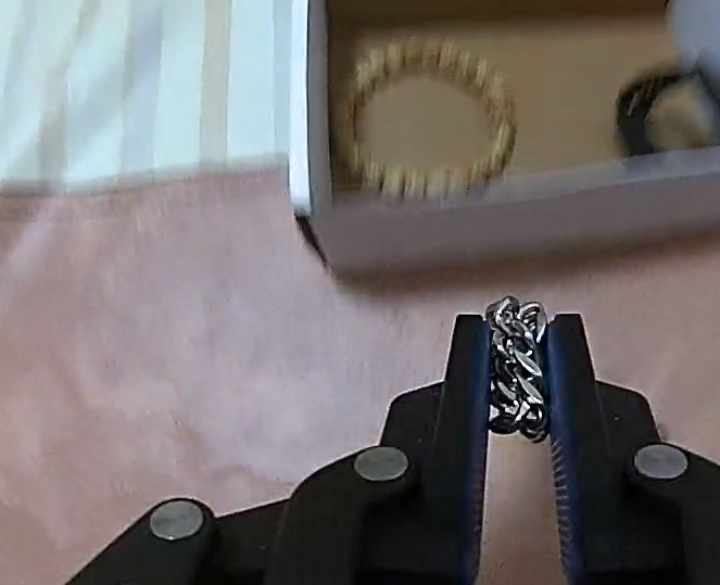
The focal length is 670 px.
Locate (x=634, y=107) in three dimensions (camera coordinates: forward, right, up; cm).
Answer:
(25.6, 11.5, 7.7)

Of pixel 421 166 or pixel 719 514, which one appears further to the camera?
pixel 421 166

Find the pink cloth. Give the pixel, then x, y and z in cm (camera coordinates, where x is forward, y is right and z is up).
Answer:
[96,355], at (26.2, -11.0, -3.0)

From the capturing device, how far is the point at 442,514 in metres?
0.08

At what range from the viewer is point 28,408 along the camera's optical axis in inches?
10.11

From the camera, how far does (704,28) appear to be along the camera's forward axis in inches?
9.80

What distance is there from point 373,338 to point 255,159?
0.09m

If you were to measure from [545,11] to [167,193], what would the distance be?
0.19 meters

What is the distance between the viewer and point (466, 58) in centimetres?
28.3

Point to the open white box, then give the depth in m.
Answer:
[540, 226], 0.228 m

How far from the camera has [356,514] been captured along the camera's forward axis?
0.238 feet

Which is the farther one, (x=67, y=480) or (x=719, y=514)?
(x=67, y=480)

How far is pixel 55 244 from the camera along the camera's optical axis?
274 mm

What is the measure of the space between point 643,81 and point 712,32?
41 millimetres

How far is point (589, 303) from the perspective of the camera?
0.826 ft

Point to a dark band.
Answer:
(667, 105)

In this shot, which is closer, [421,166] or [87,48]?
[421,166]

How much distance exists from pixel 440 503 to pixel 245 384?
0.610 feet

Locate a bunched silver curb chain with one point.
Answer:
[517,370]

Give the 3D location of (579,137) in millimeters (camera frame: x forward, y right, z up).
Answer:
(270, 94, 66)

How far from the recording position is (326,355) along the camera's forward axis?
0.838ft
